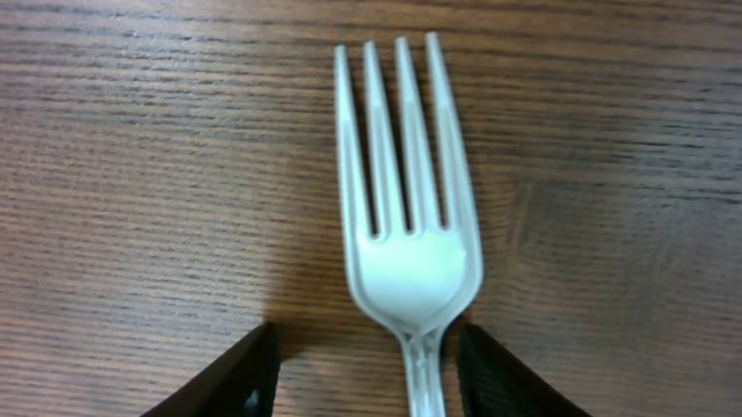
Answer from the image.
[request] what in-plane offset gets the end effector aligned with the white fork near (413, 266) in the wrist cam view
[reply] In the wrist camera view, aligning the jaws with the white fork takes a move of 11 millimeters right and 22 millimeters up.
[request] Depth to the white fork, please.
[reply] The depth at the white fork is 86 millimeters.
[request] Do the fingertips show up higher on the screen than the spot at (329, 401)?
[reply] Yes.
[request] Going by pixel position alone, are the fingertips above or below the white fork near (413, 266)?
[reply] In the picture, the fingertips are below the white fork near (413, 266).
